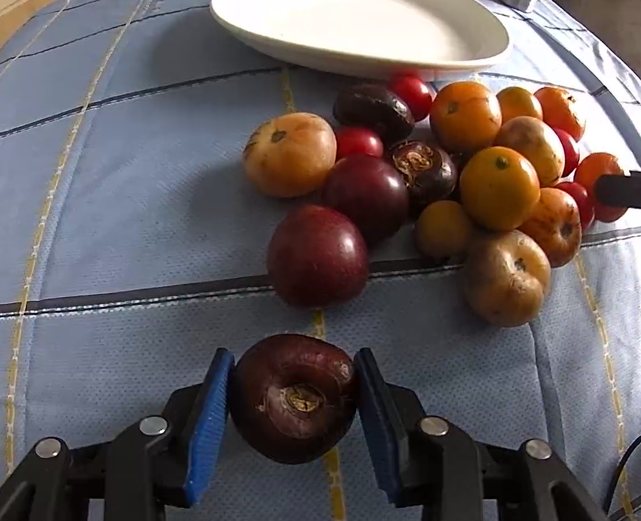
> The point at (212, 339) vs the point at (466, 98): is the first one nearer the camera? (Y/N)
Y.
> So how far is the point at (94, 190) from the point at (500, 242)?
21.6 cm.
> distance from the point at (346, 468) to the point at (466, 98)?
19.0 cm.
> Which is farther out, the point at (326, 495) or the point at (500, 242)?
The point at (500, 242).
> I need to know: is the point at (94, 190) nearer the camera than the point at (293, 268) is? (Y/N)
N.
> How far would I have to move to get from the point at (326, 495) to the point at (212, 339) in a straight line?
8.0 cm.
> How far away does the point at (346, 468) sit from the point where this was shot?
12.3 cm.
